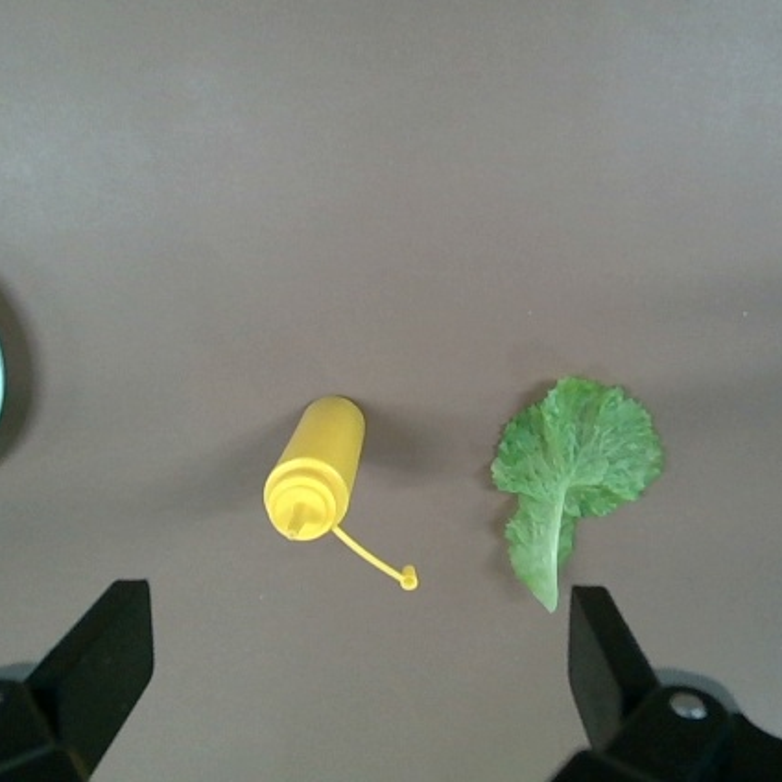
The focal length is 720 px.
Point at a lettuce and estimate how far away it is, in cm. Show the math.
Position in the image: (572, 478)
Edges: (507, 547), (626, 395)
Size in the image = sqrt((626 - 507)**2 + (547 - 395)**2) = 193 px
True size ~ 14.4 cm
Distance from the camera = focal length * true size / size in the image = 720 * 14.4 / 193 = 53.7 cm
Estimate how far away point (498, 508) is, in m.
0.546
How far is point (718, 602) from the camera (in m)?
0.562
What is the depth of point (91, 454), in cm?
53.7
